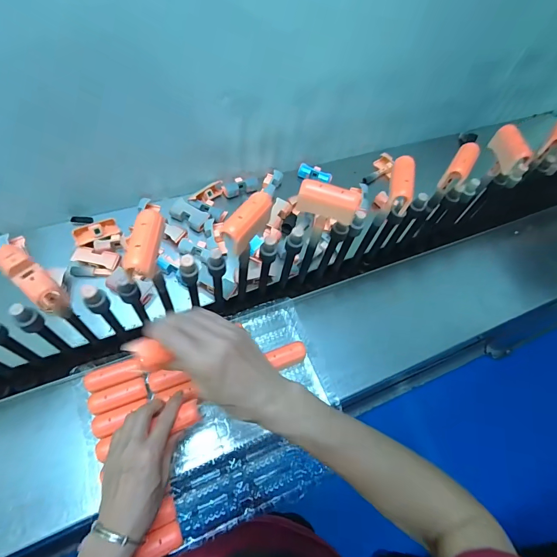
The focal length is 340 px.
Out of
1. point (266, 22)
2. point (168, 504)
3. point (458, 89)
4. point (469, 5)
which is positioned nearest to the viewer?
point (168, 504)

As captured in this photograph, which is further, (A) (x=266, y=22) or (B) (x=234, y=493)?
(A) (x=266, y=22)

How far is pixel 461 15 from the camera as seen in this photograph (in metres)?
0.686

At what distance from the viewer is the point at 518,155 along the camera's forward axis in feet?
1.709

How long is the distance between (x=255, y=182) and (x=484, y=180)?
438mm

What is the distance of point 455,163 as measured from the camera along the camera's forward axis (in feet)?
1.624

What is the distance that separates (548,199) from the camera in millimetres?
784

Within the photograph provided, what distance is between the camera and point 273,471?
48.4cm

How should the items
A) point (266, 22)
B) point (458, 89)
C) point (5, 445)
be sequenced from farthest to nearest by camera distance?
point (458, 89) > point (266, 22) > point (5, 445)

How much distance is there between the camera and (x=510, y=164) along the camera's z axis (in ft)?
1.747

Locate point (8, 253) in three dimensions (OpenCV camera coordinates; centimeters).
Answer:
(-26.1, -2.4, 33.0)

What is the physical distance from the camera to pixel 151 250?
0.359 metres

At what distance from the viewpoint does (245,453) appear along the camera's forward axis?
1.630 ft

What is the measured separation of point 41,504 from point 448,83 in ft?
3.487

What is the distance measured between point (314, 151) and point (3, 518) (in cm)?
81.4

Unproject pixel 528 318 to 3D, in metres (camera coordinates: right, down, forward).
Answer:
(0.942, 0.152, 1.286)

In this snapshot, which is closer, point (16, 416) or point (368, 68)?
point (16, 416)

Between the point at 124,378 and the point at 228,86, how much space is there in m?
0.537

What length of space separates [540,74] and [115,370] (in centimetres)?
133.5

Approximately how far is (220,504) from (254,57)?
2.380 ft

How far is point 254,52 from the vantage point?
61.5 centimetres

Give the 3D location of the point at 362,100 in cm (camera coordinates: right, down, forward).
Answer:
(18.2, -38.6, 74.0)
